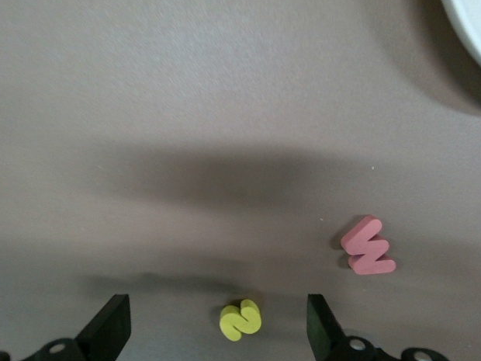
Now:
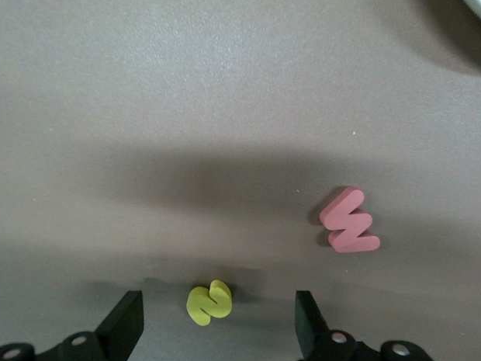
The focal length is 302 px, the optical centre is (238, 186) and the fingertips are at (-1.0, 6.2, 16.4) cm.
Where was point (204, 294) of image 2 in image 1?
[236, 313]
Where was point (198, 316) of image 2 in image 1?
[230, 332]
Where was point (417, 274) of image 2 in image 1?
[430, 293]
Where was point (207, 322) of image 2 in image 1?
[238, 338]
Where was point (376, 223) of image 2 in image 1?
[392, 248]
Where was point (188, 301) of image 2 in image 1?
[221, 319]
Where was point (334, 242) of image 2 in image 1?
[354, 265]
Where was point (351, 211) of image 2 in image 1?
[369, 238]
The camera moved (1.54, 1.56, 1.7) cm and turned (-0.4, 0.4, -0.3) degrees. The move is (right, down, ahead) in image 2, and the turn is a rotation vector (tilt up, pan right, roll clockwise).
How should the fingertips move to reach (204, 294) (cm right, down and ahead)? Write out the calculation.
Match in image 1: (236, 313)
Lens distortion: small
With the camera's turn undone = (236, 313) rotated by (0.4, -0.4, 0.3) degrees = (233, 311)
Disparity in x = 233 − 204 = 29 px
Pixels from centre = 233 − 238 = -5 px
Depth = (focal length × move right − pixels from centre × move ahead) ÷ disparity = (302 × 1.54 − (-5) × 1.7) ÷ 29 = (465.08 − (-8.5)) ÷ 29 = 473.58 ÷ 29 = 16.3 cm
Right of the camera = (x − centre x) × depth ÷ focal length = (204 − 238) × 16.3 ÷ 302 = -1.8 cm
Down from the camera = (y − centre y) × depth ÷ focal length = (294 − 186) × 16.3 ÷ 302 = 5.8 cm
From the fingertips = (right, down, depth) − fingertips = (-1.8, 5.8, 16.3) − (-1.0, 6.2, 16.4) = (-0.8, -0.4, -0.1) cm
Is that point where the fingertips would close? yes
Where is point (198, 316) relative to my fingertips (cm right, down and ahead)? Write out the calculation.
Match in image 1: (230, 332)
Lens distortion: small
With the camera's turn undone = (230, 332) rotated by (0.4, -0.4, 0.3) degrees = (227, 329)
Disparity in x = 227 − 198 = 29 px
Pixels from centre = 227 − 238 = -11 px
Depth = (focal length × move right − pixels from centre × move ahead) ÷ disparity = (302 × 1.54 − (-11) × 1.7) ÷ 29 = (465.08 − (-18.7)) ÷ 29 = 483.78 ÷ 29 = 16.7 cm
Right of the camera = (x − centre x) × depth ÷ focal length = (198 − 238) × 16.7 ÷ 302 = -2.2 cm
Down from the camera = (y − centre y) × depth ÷ focal length = (316 − 186) × 16.7 ÷ 302 = 7.2 cm
From the fingertips = (right, down, depth) − fingertips = (-2.2, 7.2, 16.7) − (-1.0, 6.2, 16.4) = (-1.2, 1.0, 0.3) cm
Is that point where the fingertips would close? maybe
